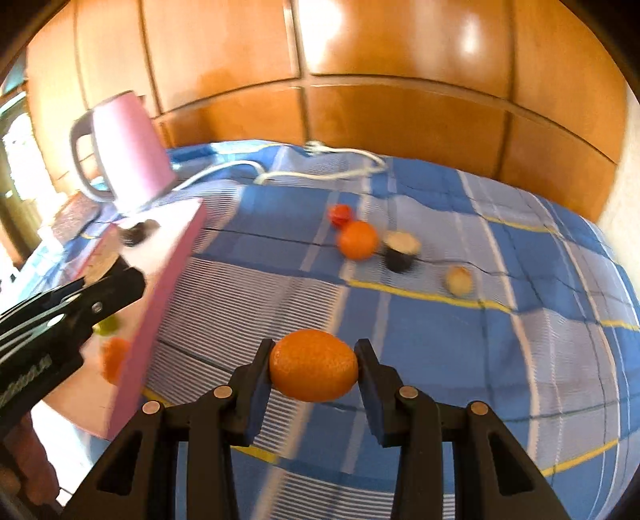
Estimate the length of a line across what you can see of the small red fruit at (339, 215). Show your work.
Physical span: about 2.8 cm
Edge pixels: (330, 221), (352, 209)
Apparent span = sqrt((352 - 330)^2 + (221 - 209)^2) = 25 px
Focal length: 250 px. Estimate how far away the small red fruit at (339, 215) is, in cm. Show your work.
Distance from the camera = focal length * physical span / apparent span = 250 * 2.8 / 25 = 28.0 cm
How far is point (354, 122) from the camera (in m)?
0.382
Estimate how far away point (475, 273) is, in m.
0.209
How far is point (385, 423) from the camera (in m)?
0.064
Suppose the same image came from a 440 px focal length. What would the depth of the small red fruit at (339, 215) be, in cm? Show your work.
Distance from the camera = focal length * physical span / apparent span = 440 * 2.8 / 25 = 49.3 cm
